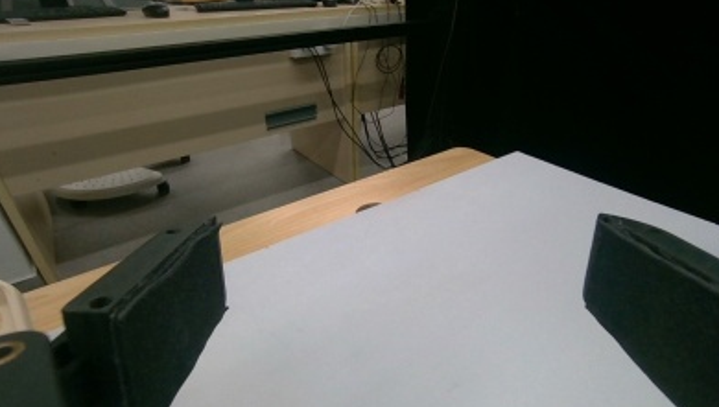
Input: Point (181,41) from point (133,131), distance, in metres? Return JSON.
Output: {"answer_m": 0.316}
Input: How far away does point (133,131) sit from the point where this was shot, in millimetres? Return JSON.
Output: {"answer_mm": 1242}
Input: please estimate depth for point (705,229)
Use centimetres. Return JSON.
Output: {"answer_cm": 40.7}
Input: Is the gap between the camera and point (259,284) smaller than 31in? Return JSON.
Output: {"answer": true}
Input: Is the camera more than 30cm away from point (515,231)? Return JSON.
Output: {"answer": true}
